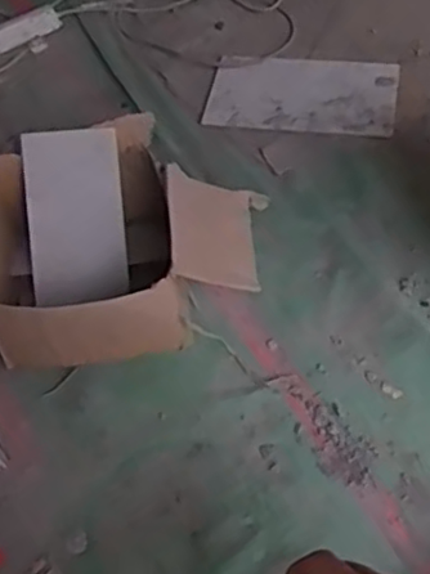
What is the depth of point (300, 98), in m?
1.591
